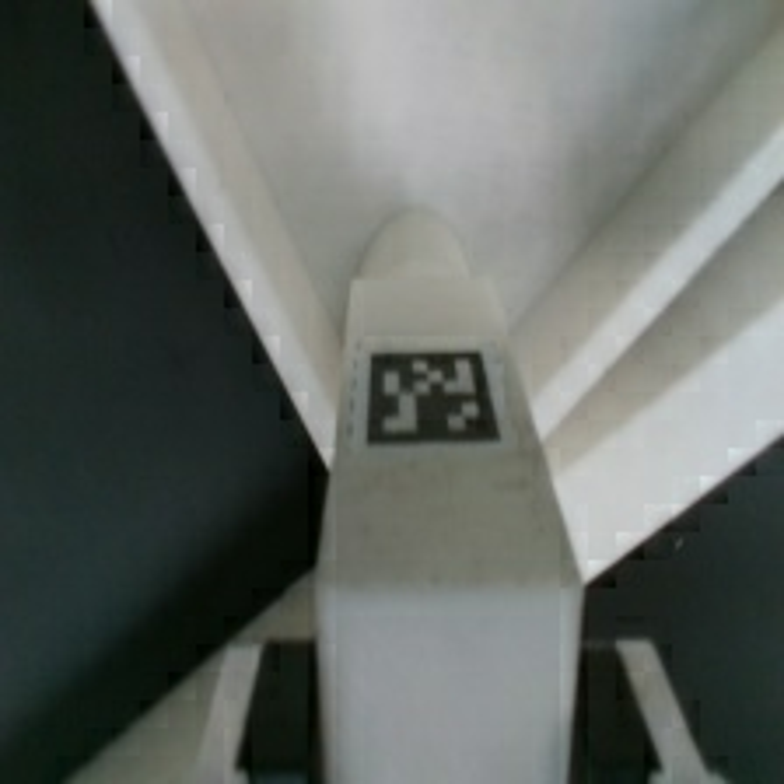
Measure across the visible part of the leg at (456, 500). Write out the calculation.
Actual size ≈ 2.7 cm
Edges: (330, 500), (551, 500)
Apparent size = 551 − 330 = 221 px
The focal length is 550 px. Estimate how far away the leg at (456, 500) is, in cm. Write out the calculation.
Distance from the camera = focal length × actual size ÷ apparent size = 550 × 2.7 ÷ 221 = 6.7 cm
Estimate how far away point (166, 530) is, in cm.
16.6
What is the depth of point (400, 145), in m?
0.140
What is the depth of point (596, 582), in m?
0.178
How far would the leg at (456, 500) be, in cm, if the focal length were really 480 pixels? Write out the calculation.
Distance from the camera = focal length × actual size ÷ apparent size = 480 × 2.7 ÷ 221 = 5.9 cm
